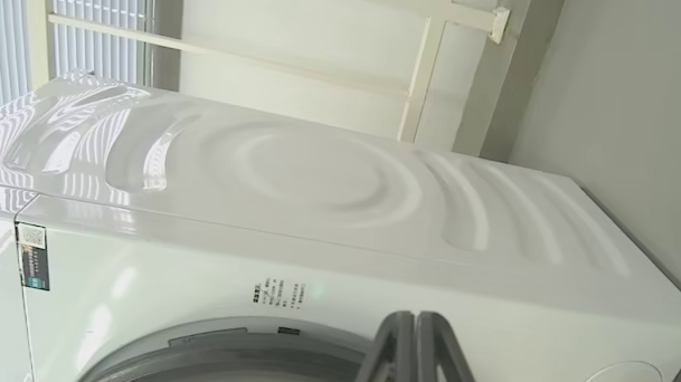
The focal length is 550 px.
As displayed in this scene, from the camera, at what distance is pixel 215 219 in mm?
525

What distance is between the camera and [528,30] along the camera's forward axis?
1.12 meters

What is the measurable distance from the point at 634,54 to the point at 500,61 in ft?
1.24

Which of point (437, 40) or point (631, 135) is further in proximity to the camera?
point (437, 40)

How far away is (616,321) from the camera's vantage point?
1.662 feet

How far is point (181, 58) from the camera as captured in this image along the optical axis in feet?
4.06

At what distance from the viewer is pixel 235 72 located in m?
1.24

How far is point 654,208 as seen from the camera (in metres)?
0.70

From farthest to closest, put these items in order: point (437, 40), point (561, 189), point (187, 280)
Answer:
1. point (437, 40)
2. point (561, 189)
3. point (187, 280)

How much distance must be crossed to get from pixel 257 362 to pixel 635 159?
61.0 centimetres

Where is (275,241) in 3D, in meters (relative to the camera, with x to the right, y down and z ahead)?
(-0.058, 0.047, 0.508)

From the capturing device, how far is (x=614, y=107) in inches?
33.29

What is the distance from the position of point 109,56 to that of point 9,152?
73.7 cm

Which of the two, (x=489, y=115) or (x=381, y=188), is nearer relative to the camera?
(x=381, y=188)

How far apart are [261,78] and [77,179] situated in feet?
2.44

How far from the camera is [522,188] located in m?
0.74

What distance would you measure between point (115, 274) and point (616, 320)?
468 mm

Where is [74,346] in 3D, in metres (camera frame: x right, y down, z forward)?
(-0.245, 0.145, 0.519)

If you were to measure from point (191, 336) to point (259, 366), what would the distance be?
0.07 m

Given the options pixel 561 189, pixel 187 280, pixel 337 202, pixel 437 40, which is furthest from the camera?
pixel 437 40

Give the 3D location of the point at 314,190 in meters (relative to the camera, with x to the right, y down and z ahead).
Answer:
(-0.027, 0.000, 0.612)

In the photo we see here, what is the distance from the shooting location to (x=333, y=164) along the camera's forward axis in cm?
68.2

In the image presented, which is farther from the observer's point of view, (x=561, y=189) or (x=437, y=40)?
(x=437, y=40)
